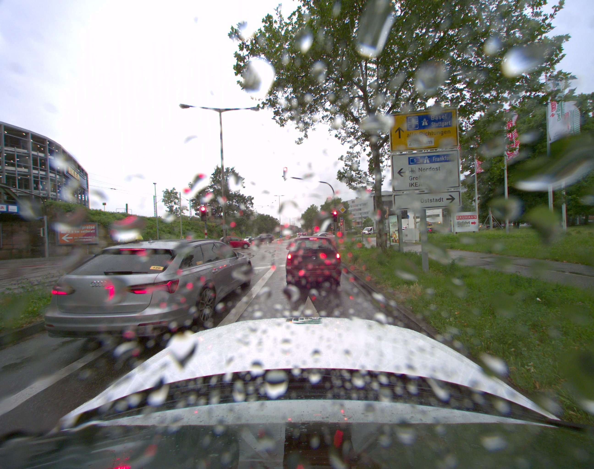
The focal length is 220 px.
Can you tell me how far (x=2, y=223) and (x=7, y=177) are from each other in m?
46.5

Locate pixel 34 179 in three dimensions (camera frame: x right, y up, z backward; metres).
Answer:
(-64.98, 12.83, -54.24)

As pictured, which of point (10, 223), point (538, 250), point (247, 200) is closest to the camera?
point (538, 250)

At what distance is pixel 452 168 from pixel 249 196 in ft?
203

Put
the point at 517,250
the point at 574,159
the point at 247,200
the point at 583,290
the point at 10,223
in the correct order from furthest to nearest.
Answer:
1. the point at 247,200
2. the point at 574,159
3. the point at 10,223
4. the point at 517,250
5. the point at 583,290

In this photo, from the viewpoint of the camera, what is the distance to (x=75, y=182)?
70696 millimetres

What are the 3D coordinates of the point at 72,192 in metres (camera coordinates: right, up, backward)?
(-72.12, 12.69, -70.05)

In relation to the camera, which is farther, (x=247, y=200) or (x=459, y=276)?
(x=247, y=200)

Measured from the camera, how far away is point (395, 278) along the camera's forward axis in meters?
6.29

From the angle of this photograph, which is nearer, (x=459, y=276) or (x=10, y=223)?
(x=459, y=276)

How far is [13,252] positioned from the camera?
26.3 meters

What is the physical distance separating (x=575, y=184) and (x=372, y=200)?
24.6ft

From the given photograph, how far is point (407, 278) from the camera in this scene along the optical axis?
5824 mm

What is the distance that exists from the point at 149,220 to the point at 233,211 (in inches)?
823

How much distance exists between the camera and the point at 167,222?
167 feet

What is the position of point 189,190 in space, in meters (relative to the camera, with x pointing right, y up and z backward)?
(-30.87, 11.60, -61.27)

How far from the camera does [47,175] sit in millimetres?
57070

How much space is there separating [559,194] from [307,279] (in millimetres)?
10544

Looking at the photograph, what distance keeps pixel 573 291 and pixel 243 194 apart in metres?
64.5

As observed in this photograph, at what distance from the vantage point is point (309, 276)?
20.1ft

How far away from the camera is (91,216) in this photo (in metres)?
30.9

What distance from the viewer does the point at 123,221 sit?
3561 centimetres

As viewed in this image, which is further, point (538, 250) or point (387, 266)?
point (538, 250)
